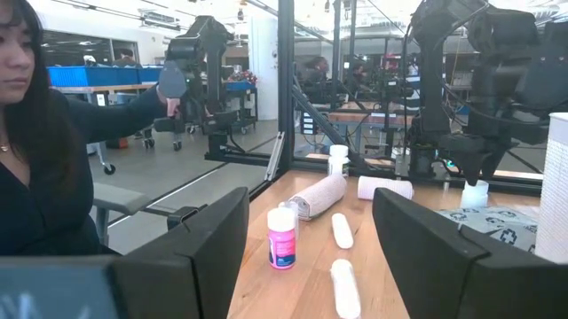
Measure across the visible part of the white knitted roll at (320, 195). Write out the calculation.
True size ~ 5.1 cm
Opposite edges: (314, 184), (328, 208)
Size in pixels = sqrt((328 - 314)**2 + (208 - 184)**2) = 28 px
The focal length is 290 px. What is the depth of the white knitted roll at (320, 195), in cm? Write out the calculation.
Distance = focal length * true size / size in pixels = 290 * 5.1 / 28 = 52.8 cm
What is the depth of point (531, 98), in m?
0.39
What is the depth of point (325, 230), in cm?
49.3
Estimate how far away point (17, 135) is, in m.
0.42
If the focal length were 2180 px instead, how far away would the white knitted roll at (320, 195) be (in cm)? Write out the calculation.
Distance = focal length * true size / size in pixels = 2180 * 5.1 / 28 = 397.1 cm
